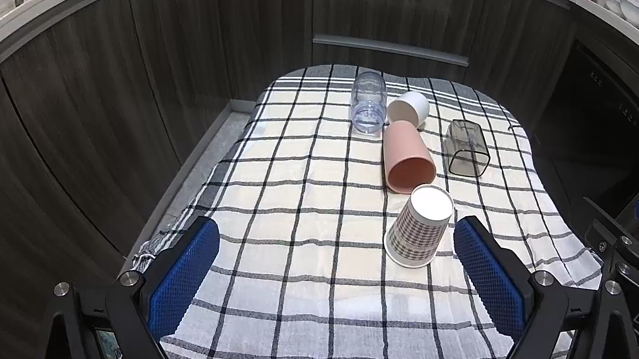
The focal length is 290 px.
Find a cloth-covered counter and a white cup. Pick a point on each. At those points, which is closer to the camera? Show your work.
Cloth-covered counter: at (293, 287), depth ≈ 29.6 cm
White cup: at (408, 110), depth ≈ 49.9 cm
Compare the depths: 29.6 < 49.9
Closer: cloth-covered counter
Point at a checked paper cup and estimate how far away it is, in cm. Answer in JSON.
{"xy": [420, 227], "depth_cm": 28.8}
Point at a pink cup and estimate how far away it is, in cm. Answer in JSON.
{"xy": [407, 157], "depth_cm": 38.4}
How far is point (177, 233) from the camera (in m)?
0.30
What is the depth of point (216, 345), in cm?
21.8
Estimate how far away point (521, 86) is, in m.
0.98
